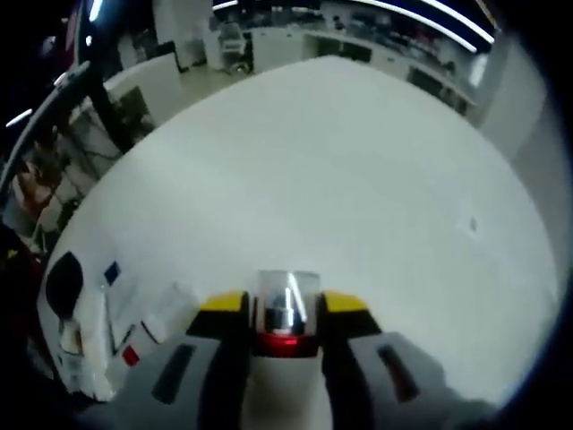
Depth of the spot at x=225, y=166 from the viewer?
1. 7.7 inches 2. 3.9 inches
1
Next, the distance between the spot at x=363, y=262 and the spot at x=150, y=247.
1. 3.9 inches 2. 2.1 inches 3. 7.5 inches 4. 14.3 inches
3
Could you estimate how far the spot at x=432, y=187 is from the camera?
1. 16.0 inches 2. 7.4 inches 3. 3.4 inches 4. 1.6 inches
2
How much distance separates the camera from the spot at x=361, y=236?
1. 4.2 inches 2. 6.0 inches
2
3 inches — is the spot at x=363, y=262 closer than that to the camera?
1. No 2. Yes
1
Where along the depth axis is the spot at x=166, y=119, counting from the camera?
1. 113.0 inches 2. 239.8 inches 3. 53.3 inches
3
